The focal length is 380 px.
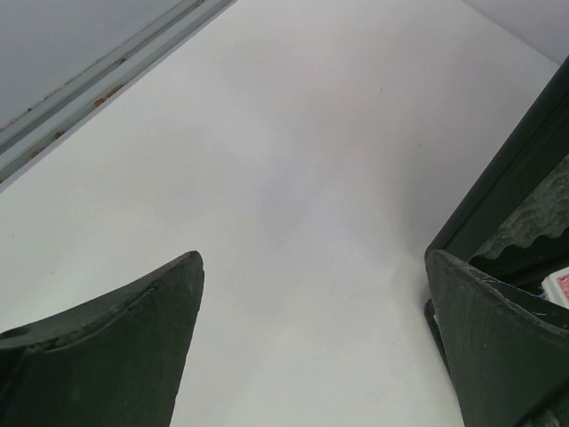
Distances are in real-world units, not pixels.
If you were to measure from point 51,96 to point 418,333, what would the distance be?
0.377 meters

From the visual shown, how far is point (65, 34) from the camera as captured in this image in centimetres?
33.6

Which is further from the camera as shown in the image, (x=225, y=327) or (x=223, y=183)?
(x=223, y=183)

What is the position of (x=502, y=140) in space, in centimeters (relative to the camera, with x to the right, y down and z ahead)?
(23.4, -7.8, 38.9)

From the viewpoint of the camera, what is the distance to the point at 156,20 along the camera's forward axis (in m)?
0.411

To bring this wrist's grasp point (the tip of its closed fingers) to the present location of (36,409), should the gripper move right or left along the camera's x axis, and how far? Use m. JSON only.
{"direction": "left", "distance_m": 0.053}

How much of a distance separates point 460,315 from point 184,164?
255 millimetres

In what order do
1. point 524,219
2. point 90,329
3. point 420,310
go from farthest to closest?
1. point 420,310
2. point 524,219
3. point 90,329

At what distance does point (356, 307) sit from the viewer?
29.3 centimetres

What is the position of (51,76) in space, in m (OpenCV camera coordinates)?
(-0.202, -0.119, 0.350)

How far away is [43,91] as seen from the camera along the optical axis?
1.152 ft

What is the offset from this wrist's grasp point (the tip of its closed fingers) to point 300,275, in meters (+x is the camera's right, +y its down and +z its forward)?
(0.000, 0.030, 0.147)

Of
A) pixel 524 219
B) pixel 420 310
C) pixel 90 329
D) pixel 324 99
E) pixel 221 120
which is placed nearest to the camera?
pixel 90 329

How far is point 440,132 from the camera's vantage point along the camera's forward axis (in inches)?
14.86

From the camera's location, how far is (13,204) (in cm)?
28.3

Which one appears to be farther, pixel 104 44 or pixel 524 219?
pixel 104 44

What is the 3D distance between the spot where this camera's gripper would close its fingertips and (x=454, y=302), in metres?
0.054

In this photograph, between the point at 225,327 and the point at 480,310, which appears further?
the point at 225,327

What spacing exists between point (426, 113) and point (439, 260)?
0.294 meters

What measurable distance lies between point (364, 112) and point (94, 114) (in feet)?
0.777

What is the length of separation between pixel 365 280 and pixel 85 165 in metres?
0.234

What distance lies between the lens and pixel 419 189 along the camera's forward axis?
1.136 feet

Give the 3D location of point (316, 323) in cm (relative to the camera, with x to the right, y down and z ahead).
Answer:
(2.5, 8.2, 28.4)

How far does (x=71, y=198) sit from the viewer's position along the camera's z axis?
291mm

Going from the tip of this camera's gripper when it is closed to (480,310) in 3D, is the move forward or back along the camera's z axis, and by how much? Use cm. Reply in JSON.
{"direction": "back", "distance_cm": 5.2}

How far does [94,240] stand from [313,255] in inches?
6.25

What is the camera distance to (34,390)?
65 millimetres
